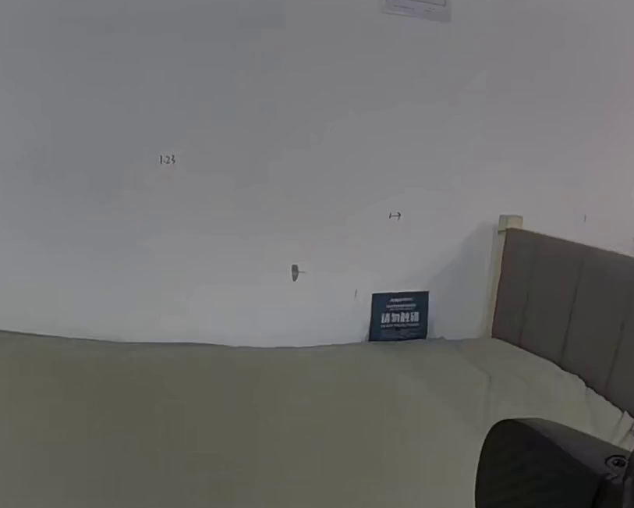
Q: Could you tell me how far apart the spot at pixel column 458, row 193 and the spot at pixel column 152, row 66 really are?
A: Around 35.8 inches
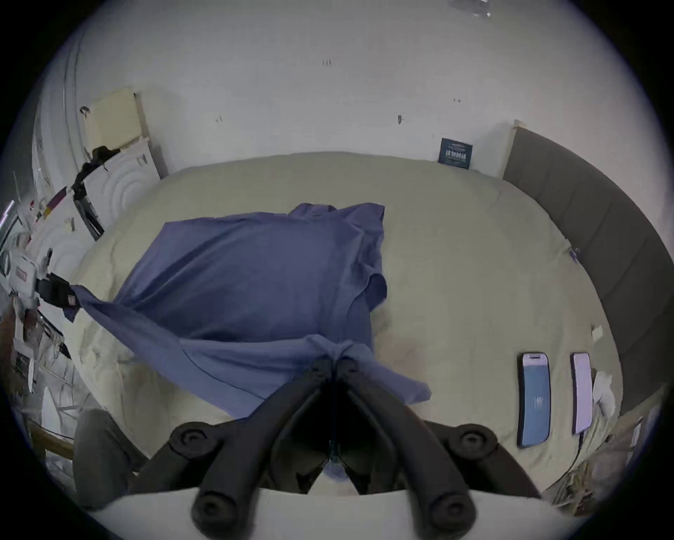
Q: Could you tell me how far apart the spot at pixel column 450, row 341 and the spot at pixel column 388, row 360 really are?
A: Around 3.7 inches
